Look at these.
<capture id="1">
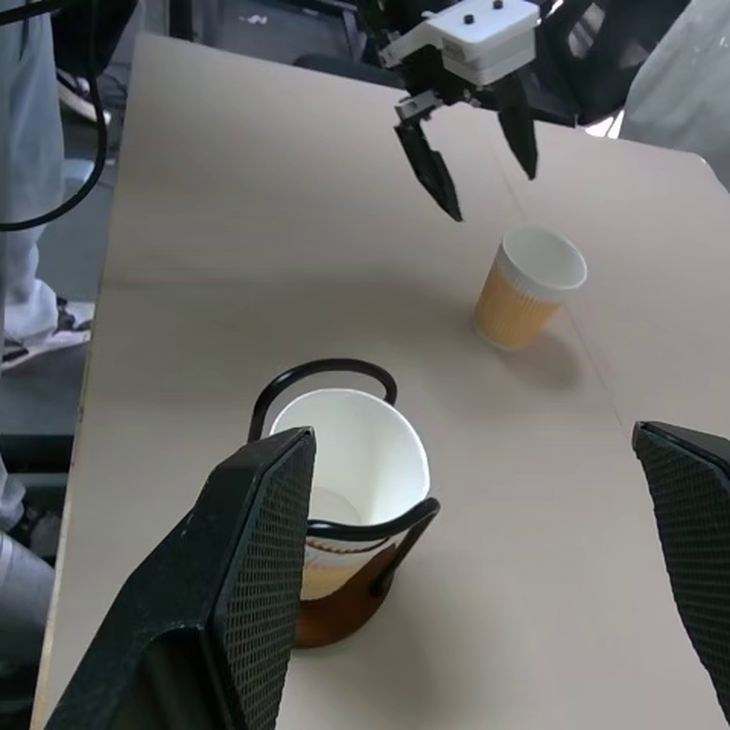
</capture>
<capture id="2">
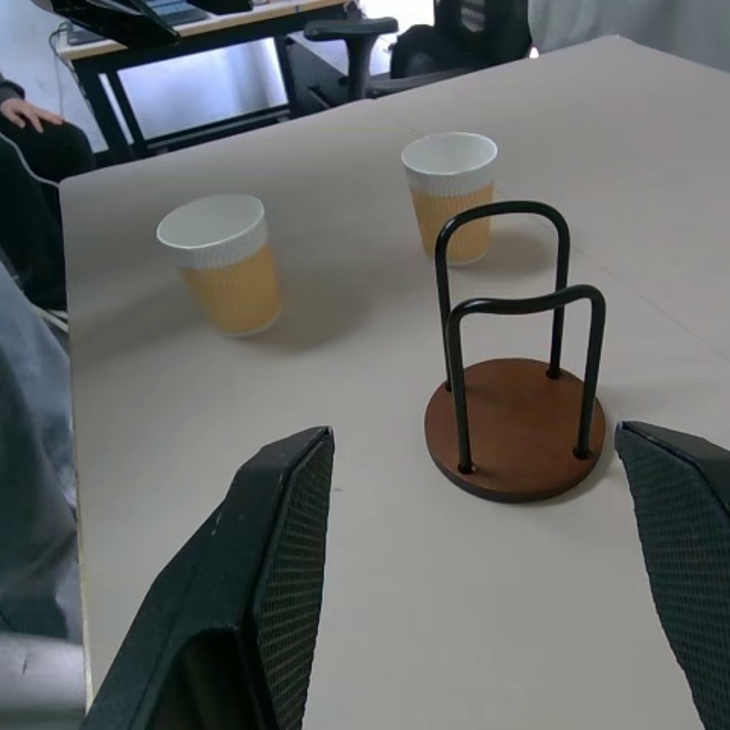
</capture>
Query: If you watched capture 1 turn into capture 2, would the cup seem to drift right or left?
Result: left
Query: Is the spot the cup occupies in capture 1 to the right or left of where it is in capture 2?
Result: right
